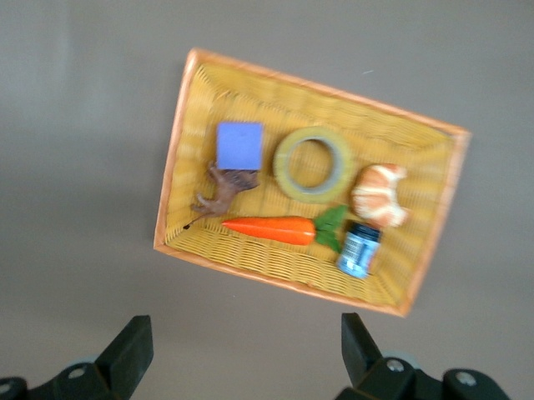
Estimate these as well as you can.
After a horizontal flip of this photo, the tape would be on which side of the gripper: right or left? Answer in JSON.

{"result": "left"}

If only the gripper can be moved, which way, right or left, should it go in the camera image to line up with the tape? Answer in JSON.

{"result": "right"}

